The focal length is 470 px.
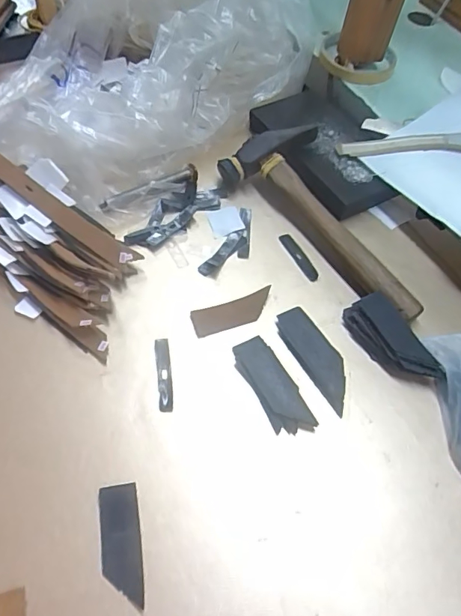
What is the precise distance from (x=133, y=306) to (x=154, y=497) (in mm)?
143

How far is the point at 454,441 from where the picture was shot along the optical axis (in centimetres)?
30.9

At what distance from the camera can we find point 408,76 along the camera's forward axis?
1.599ft

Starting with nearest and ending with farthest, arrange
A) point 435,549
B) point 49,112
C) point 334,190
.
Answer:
point 435,549
point 49,112
point 334,190

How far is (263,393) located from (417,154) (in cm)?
26.8

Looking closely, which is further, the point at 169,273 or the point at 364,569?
the point at 169,273

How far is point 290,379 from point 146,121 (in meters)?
0.244

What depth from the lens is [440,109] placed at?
1.436 ft

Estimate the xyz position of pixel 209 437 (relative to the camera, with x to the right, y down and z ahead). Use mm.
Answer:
(-14, 86, 310)

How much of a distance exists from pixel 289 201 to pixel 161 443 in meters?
0.232

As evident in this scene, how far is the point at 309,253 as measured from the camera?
1.294 feet

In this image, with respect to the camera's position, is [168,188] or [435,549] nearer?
[435,549]

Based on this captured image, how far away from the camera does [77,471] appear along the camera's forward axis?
289 millimetres

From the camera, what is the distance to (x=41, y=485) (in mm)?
285

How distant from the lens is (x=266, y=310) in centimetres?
36.3

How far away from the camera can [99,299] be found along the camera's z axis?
34.8 cm

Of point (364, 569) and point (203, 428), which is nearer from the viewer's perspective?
point (364, 569)

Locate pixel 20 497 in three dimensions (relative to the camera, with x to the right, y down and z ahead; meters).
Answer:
(-0.127, 0.115, 0.281)

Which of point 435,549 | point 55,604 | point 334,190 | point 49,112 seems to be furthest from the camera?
point 334,190

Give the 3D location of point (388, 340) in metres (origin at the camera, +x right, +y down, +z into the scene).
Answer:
(0.113, 0.023, 0.335)

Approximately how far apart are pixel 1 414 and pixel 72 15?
1.294 ft

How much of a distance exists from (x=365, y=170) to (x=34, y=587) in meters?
0.398

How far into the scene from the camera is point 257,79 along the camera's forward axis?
1.465 feet
